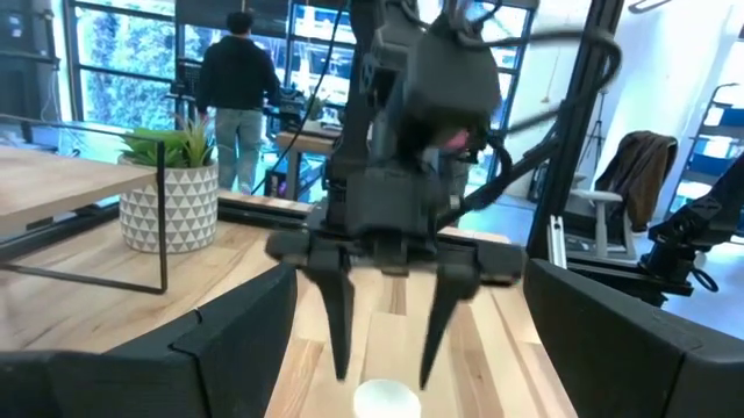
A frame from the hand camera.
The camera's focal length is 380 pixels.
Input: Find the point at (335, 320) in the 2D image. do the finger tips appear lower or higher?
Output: higher
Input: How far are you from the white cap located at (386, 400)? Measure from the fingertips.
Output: 17.8 cm
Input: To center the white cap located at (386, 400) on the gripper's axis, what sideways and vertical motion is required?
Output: left: 0.3 cm, then down: 14.9 cm
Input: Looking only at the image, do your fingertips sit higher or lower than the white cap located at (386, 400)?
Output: higher
